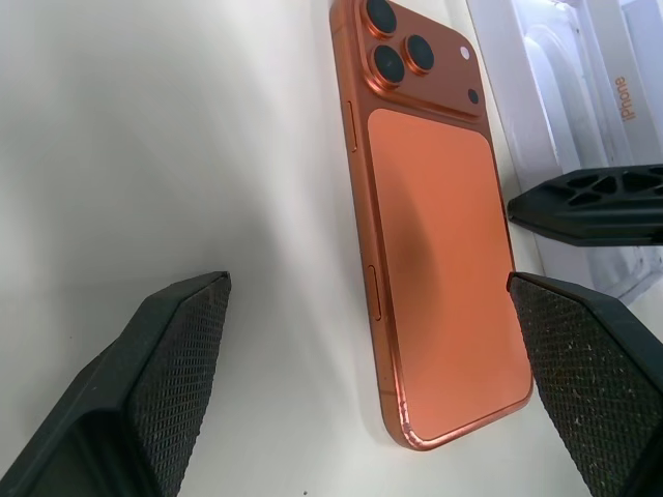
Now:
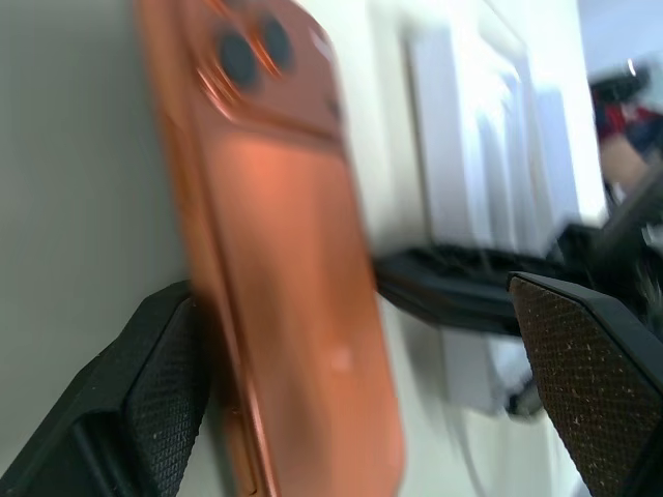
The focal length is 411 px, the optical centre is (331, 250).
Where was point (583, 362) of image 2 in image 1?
on the gripper
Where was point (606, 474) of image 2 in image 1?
on the gripper
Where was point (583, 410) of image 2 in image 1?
on the gripper
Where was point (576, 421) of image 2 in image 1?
on the gripper
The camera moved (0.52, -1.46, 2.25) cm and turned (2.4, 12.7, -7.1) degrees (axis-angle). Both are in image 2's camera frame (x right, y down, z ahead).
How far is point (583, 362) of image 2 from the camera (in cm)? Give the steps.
Same point in image 1: it moves with the camera, so can't triangulate
Estimated depth ≈ 7.1 cm
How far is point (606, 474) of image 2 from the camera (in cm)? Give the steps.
Same point in image 1: it moves with the camera, so can't triangulate
Estimated depth ≈ 6.5 cm
